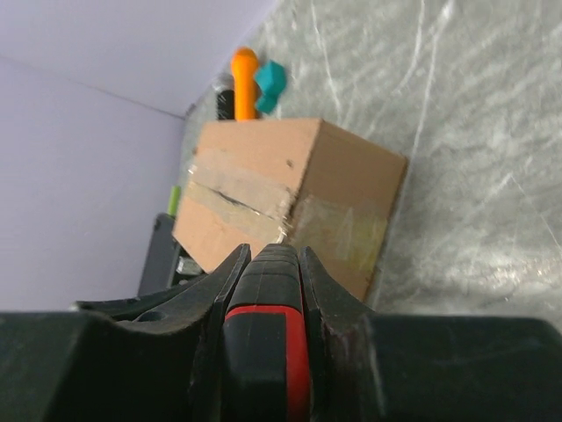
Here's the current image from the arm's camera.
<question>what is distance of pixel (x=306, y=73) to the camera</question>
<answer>Looks like 0.479 meters.</answer>
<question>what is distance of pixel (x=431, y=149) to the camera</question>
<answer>Looks like 0.288 meters.</answer>
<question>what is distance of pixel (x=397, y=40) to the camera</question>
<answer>Looks like 0.348 meters.</answer>
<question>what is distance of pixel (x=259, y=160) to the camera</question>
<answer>Looks like 0.306 meters.</answer>
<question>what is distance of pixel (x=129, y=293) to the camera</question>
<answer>Looks like 0.800 meters.</answer>
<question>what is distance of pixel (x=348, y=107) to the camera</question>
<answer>Looks like 0.389 meters.</answer>
